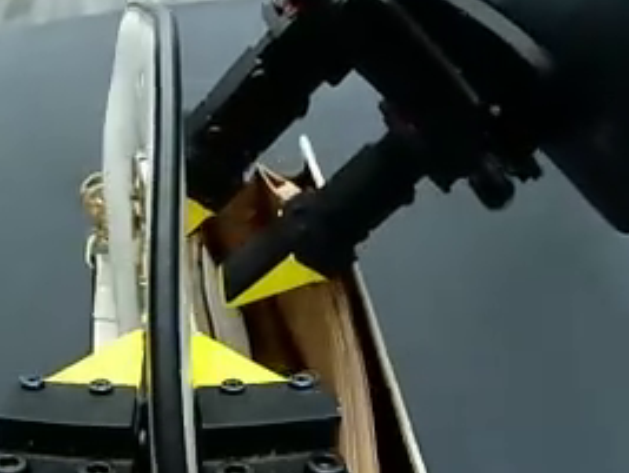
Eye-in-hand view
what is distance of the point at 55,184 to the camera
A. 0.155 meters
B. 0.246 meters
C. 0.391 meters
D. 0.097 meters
C. 0.391 meters
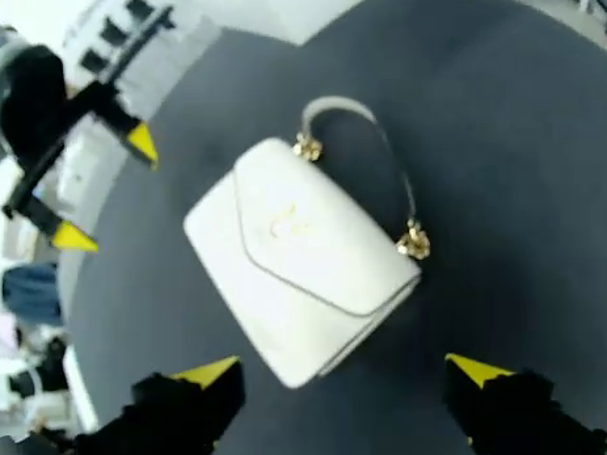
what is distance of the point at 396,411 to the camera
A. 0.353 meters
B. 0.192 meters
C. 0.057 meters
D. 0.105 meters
B. 0.192 meters
